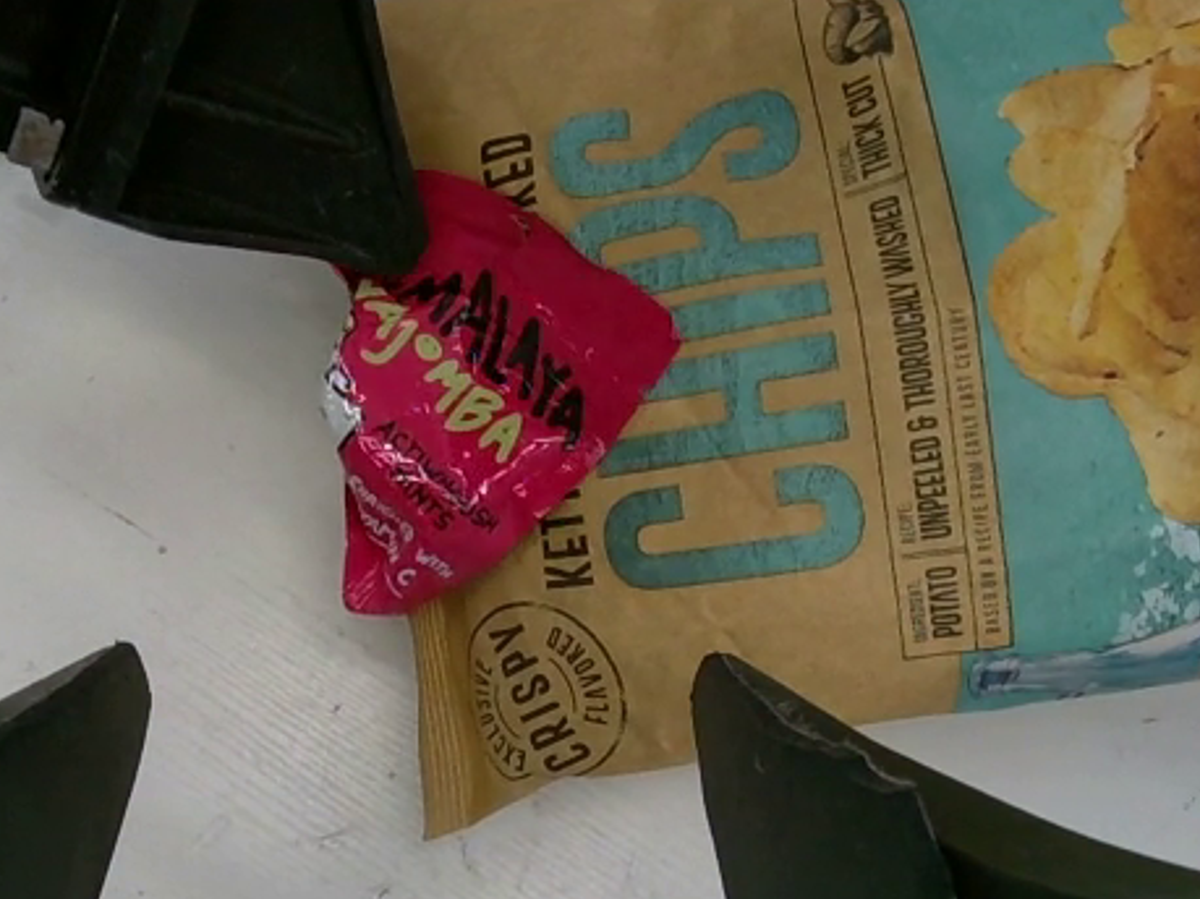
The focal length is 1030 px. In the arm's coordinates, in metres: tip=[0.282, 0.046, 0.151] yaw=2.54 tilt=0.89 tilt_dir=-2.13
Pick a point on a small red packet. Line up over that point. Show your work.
Small red packet: pixel (492, 369)
Spot straight below the gripper: (457, 631)
Error right in the image ≈ 0.009 m
Error up in the image ≈ 0.059 m
Image right, in the arm's axes = (cos(yaw), sin(yaw)) = (cos(2.54), sin(2.54)) = (-0.824, 0.566)
Image up, in the arm's axes = (-sin(yaw), cos(yaw)) = (-0.566, -0.824)
Move = error right × image right + error up × image up = 0.009 × (-0.824, 0.566) + 0.059 × (-0.566, -0.824) = (-0.041, -0.044) m
New position = tip + move = (0.282, 0.046) + (-0.041, -0.044) = (0.241, 0.002) m
Length of the move = √((-0.041)² + (-0.044)²) = 0.060 m
Lined up before the move (within 0.02 m)? 0.060 ≥ 0.02, so no
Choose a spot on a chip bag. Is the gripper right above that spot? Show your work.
Chip bag: pixel (958, 205)
Spot straight below the gripper: (457, 631)
Error right in the image ≈ 0.101 m
Error up in the image ≈ 0.089 m
Image right, in the arm's axes = (cos(yaw), sin(yaw)) = (cos(2.54), sin(2.54)) = (-0.824, 0.566)
Image up, in the arm's axes = (-sin(yaw), cos(yaw)) = (-0.566, -0.824)
Move = error right × image right + error up × image up = 0.101 × (-0.824, 0.566) + 0.089 × (-0.566, -0.824) = (-0.134, -0.016) m
New position = tip + move = (0.282, 0.046) + (-0.134, -0.016) = (0.148, 0.030) m
Length of the move = √((-0.134)² + (-0.016)²) = 0.135 m
Lined up (within 0.02 m)? 0.135 ≥ 0.02, so no
